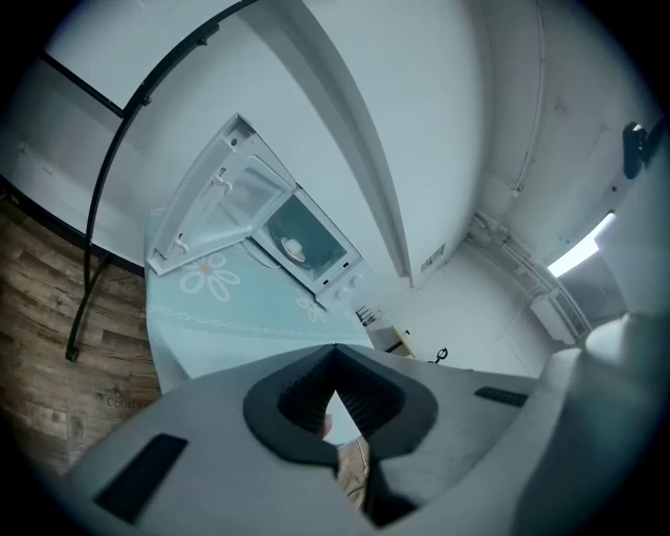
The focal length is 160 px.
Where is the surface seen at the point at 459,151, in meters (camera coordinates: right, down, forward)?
(1.081, -1.010, 0.965)

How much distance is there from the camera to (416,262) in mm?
2085

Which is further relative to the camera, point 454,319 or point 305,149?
point 454,319

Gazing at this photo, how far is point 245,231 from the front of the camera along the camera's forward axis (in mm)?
431

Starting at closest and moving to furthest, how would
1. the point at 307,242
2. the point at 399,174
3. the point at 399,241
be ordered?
the point at 307,242, the point at 399,174, the point at 399,241

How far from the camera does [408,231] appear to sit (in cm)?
142.4

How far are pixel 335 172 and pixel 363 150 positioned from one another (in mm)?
228

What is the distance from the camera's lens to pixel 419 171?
938 mm

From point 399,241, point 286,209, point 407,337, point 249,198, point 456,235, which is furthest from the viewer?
point 407,337

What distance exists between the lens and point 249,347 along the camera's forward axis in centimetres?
24.8

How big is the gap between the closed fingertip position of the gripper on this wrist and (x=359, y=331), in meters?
0.767

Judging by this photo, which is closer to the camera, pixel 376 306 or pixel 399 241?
pixel 399 241

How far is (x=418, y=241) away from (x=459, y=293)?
6.252 ft

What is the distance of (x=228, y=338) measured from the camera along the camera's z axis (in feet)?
0.737

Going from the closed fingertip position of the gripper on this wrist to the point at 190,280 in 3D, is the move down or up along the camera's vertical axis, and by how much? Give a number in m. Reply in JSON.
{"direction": "up", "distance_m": 0.031}

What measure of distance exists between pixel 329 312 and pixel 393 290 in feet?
7.932

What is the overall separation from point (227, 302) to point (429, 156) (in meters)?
1.370

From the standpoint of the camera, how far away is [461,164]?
3.609 feet

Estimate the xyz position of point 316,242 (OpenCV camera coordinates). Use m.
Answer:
(-0.073, -0.108, 0.659)

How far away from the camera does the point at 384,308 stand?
3.087m

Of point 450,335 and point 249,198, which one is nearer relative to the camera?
point 249,198

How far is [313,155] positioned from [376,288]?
203.7cm

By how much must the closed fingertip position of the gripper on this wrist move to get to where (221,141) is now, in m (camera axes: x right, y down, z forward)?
(-0.131, -0.192, 0.014)

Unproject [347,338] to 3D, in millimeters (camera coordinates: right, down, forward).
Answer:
(54, 291, 613)

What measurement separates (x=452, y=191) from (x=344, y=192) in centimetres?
125.6

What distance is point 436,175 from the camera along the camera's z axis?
1.046m

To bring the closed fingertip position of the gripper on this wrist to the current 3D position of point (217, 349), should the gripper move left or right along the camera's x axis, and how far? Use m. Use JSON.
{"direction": "left", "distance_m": 0.186}
